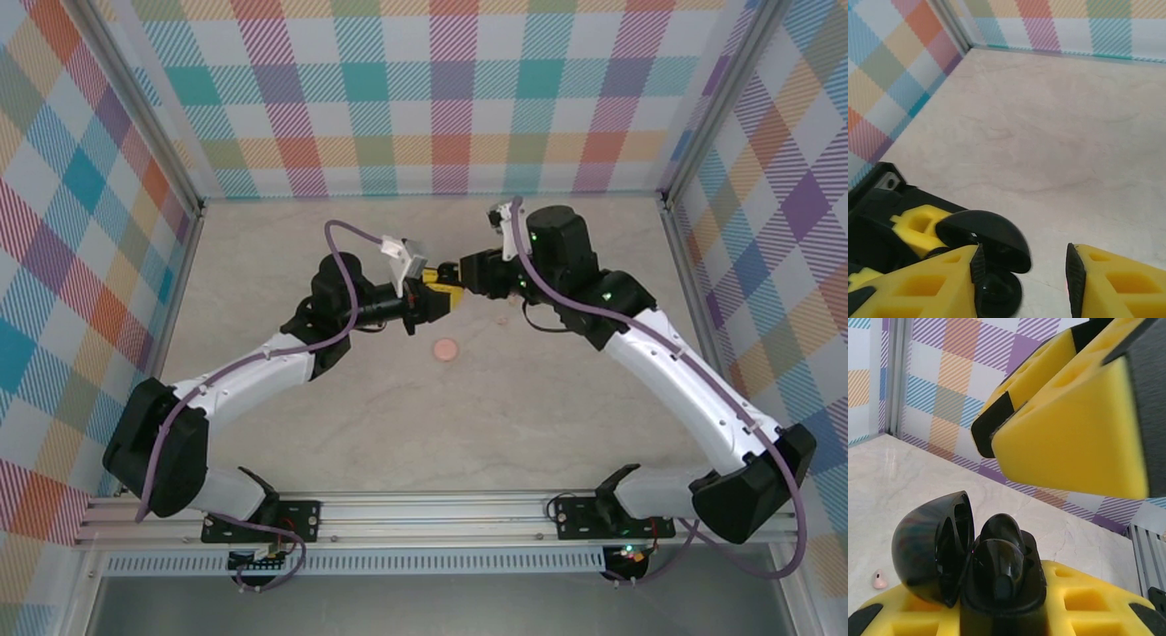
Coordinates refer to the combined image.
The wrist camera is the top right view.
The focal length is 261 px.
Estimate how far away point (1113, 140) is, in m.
0.460
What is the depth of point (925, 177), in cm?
57.5
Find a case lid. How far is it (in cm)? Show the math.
Pixel: (985, 237)
Edge pixels: (943, 218), (1030, 253)
Size in pixels = sqrt((1030 - 943)^2 + (253 - 218)^2) = 94 px
Physical size ≈ 4.2 cm
Distance = focal length * physical size / size in pixels = 261 * 4.2 / 94 = 11.7 cm
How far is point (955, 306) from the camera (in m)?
0.059
